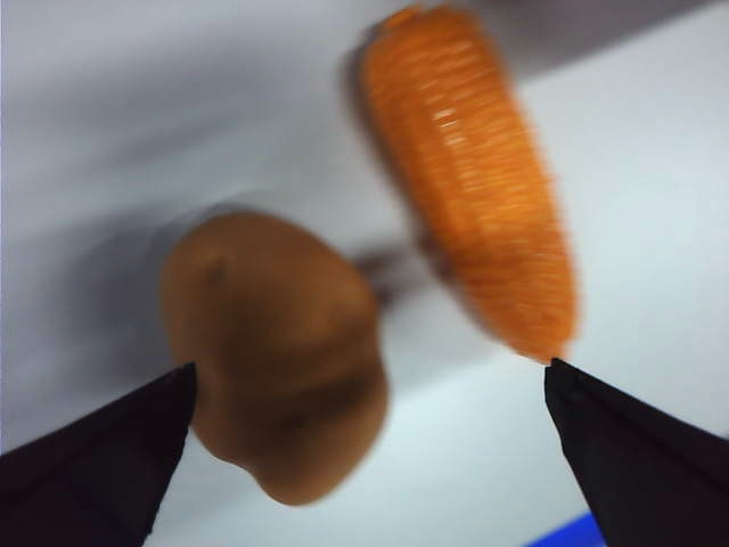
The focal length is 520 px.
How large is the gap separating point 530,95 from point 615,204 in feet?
0.20

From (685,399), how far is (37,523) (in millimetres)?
261

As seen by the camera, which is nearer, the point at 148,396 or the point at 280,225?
the point at 148,396

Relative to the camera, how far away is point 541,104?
8.72 inches

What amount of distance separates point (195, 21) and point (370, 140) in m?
0.08

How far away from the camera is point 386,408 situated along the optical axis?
0.587 ft

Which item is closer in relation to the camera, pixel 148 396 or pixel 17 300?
pixel 148 396

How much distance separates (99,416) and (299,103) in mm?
148

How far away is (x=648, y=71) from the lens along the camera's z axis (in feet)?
0.75

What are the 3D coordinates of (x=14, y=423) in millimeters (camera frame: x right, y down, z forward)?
(-131, 54, 188)

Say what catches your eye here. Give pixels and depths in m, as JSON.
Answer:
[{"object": "white table", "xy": [649, 205], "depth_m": 0.233}, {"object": "corn", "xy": [473, 184], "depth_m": 0.175}, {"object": "potato", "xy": [279, 365], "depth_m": 0.153}]

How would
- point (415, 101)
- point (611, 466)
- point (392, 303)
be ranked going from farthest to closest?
point (392, 303) > point (415, 101) > point (611, 466)

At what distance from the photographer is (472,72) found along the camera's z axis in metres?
0.18

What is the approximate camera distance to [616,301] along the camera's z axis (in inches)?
9.16

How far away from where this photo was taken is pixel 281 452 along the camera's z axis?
157 mm

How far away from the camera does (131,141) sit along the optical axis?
0.646 feet

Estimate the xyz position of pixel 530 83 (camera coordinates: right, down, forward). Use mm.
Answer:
(67, -81, 221)

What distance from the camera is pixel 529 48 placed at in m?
0.22
